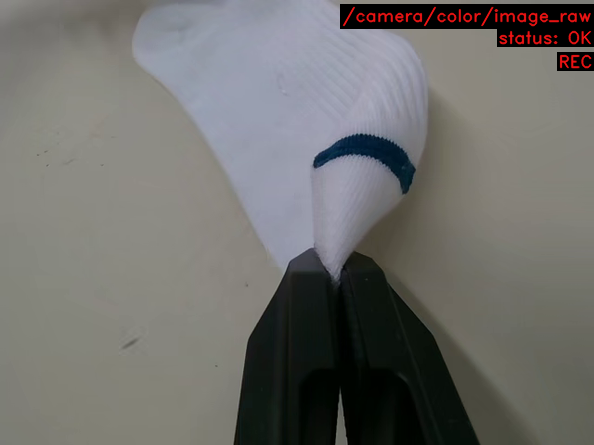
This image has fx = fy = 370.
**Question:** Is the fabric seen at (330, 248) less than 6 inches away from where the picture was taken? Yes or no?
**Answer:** yes

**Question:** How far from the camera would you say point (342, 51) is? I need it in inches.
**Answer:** ~5.5 inches

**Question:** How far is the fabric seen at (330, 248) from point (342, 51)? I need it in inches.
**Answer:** ~3.6 inches

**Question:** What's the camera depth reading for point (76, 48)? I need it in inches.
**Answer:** ~8.8 inches

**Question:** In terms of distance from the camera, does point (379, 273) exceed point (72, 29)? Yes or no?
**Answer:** no

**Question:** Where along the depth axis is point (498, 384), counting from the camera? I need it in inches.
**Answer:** ~3.6 inches

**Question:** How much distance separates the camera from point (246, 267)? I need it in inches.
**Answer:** ~4.9 inches

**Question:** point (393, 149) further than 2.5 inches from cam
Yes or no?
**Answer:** yes

